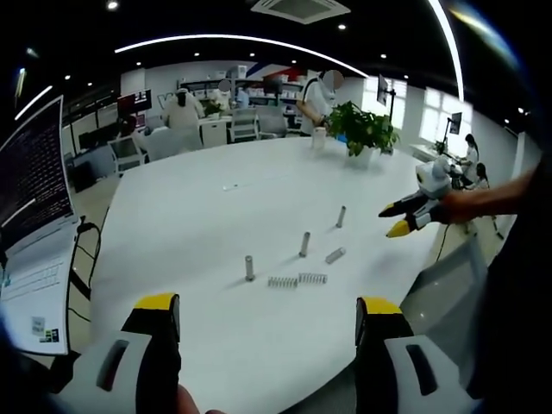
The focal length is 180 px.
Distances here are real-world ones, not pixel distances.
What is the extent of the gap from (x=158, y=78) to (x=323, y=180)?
229.04 inches

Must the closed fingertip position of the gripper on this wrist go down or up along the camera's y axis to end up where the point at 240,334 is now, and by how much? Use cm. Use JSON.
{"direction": "down", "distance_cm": 12.0}

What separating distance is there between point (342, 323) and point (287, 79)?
263.42 inches

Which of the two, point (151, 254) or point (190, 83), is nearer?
point (151, 254)

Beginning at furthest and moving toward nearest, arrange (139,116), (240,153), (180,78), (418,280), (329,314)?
1. (180,78)
2. (139,116)
3. (240,153)
4. (418,280)
5. (329,314)

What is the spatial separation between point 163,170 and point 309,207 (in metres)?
0.710

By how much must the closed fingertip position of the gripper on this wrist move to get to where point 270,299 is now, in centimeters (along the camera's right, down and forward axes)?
(-0.5, 8.3, 16.8)

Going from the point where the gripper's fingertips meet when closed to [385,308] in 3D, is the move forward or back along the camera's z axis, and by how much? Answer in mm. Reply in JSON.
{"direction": "back", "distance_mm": 32}

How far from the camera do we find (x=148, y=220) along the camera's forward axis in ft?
1.450

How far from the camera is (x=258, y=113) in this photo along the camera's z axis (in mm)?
2177

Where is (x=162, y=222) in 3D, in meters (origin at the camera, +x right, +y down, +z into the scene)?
(-0.299, 0.019, 0.440)

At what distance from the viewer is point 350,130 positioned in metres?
0.741

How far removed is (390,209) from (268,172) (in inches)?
19.44

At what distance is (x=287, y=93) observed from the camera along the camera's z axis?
4.802 meters

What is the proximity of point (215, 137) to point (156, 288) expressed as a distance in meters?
2.876

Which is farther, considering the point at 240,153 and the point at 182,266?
the point at 240,153

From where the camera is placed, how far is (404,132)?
385.7 cm

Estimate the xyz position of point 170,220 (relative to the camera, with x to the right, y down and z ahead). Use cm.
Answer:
(-27.8, 1.4, 44.8)

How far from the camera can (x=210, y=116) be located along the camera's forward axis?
308.9 cm

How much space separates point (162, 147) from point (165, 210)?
0.804 meters

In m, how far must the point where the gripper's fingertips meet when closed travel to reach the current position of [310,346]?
0.176

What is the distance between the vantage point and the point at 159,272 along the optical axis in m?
0.307

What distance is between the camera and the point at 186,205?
51.1 centimetres

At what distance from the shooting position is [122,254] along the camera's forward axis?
33.1 centimetres

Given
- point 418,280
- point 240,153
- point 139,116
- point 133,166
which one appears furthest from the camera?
point 139,116

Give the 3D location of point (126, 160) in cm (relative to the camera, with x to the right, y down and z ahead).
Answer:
(-188.9, -70.7, 174.9)

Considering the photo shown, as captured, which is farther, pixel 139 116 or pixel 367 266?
pixel 139 116
